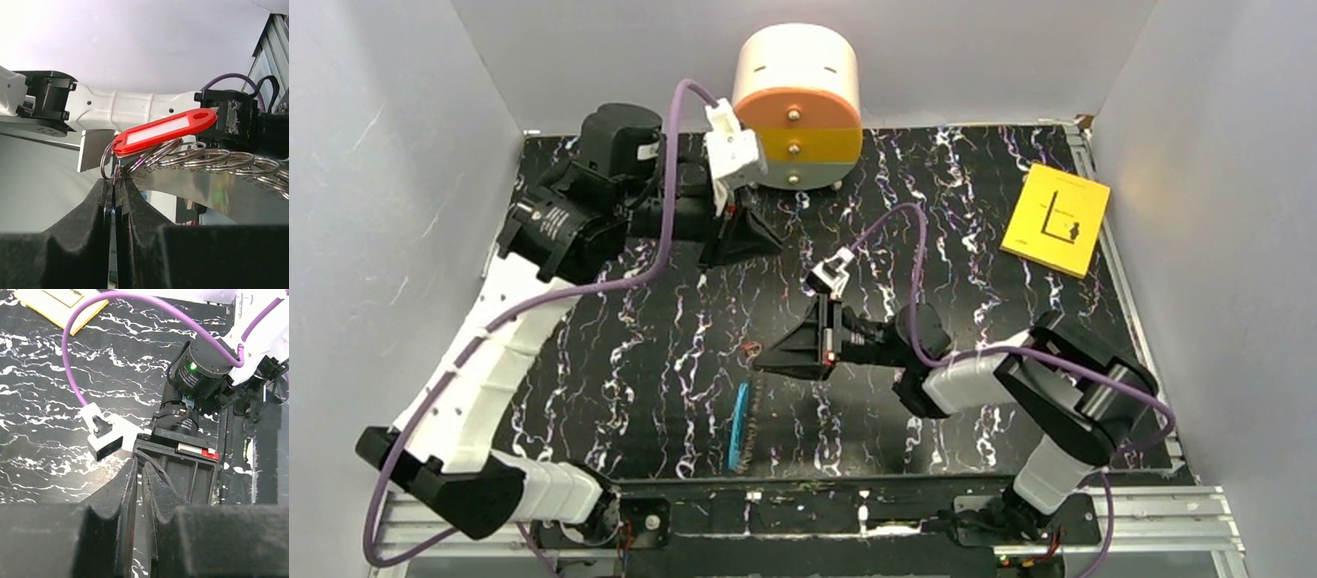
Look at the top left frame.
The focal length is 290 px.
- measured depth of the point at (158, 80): 75.4 cm
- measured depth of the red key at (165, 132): 15.0 cm
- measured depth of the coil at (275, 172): 16.2 cm
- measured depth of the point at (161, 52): 69.5 cm
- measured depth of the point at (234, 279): 3.1 cm
